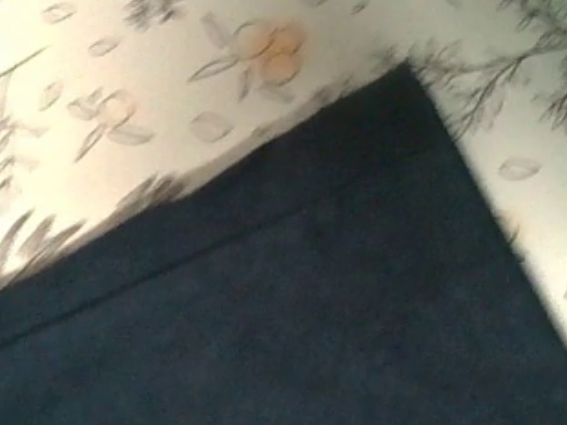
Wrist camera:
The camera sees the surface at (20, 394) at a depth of 171 millimetres.
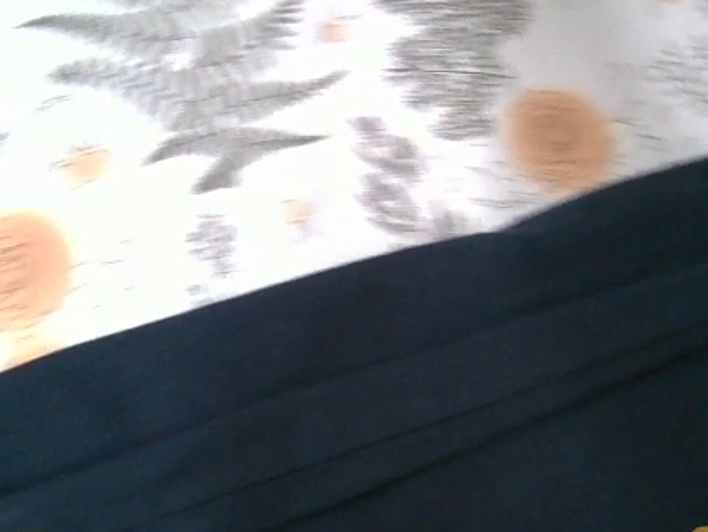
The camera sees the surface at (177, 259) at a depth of 213 millimetres.
